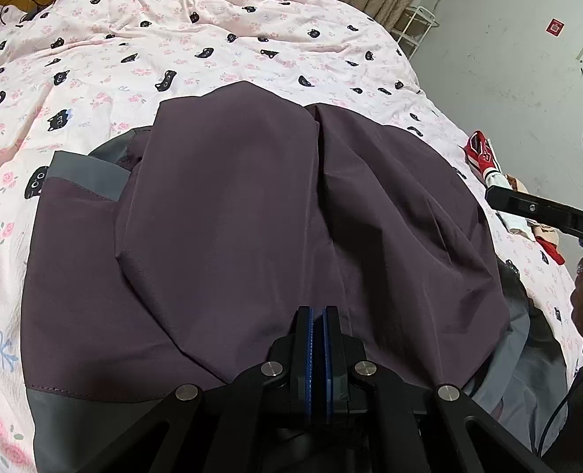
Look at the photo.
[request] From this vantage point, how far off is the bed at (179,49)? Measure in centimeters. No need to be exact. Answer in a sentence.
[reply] Seen from the camera, the bed at (179,49) lies at a depth of 35 centimeters.
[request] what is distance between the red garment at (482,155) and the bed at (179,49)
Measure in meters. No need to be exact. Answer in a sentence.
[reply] Taking depth into account, the red garment at (482,155) and the bed at (179,49) are 0.60 meters apart.
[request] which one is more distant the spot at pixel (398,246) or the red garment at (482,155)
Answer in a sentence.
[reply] Of the spot at pixel (398,246) and the red garment at (482,155), the one sitting further away is the red garment at (482,155).
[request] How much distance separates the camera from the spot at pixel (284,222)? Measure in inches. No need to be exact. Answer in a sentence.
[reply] From where the picture was taken, the spot at pixel (284,222) is about 5 inches away.
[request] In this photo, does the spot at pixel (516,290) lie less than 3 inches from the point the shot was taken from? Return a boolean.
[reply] False
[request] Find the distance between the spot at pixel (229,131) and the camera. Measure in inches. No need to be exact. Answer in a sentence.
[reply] The estimated depth of the spot at pixel (229,131) from the camera is 5 inches.
